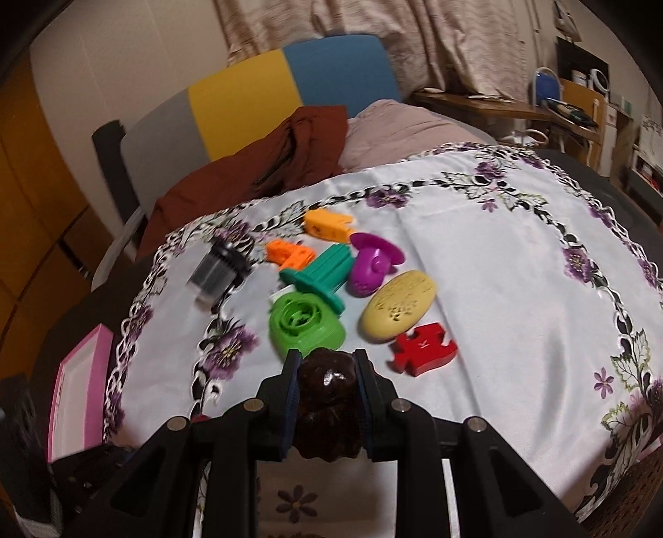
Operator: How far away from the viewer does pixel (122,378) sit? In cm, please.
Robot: Roughly 23.9cm.
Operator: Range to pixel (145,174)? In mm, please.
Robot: Roughly 759mm.
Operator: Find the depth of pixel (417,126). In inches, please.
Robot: Roughly 19.8in.
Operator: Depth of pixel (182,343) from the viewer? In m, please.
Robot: Roughly 0.251m.
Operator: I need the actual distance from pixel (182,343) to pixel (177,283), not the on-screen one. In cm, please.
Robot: Roughly 12.0cm.
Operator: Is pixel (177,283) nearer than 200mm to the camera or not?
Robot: No.
